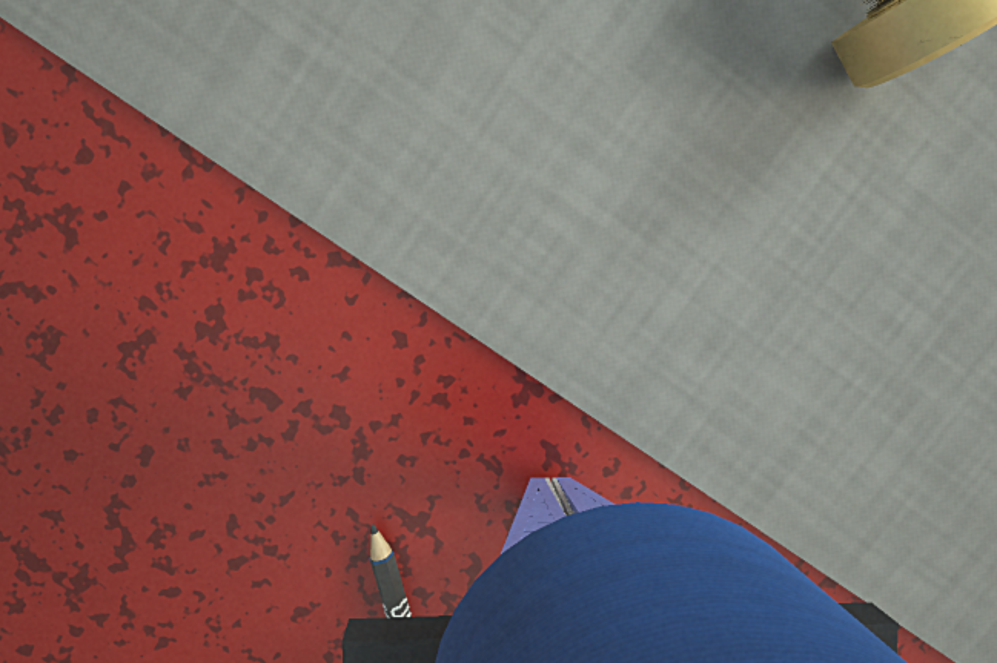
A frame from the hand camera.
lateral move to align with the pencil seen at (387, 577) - 4.5 cm to the left
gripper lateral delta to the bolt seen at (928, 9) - 7.1 cm to the right
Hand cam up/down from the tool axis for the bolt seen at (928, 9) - up
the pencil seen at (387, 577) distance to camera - 13.1 cm
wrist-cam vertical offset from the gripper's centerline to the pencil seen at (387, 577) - 2.0 cm down
